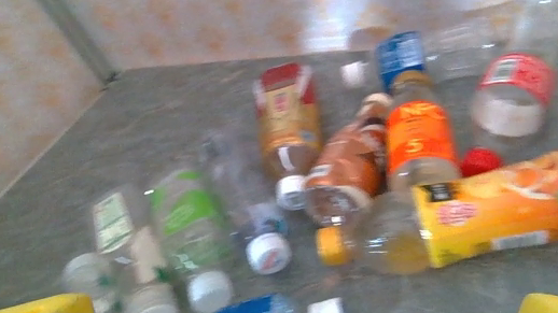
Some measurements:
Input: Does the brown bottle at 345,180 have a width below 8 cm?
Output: yes
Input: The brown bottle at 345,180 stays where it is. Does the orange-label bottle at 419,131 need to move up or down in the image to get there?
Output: down
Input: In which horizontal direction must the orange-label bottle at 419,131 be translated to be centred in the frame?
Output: left
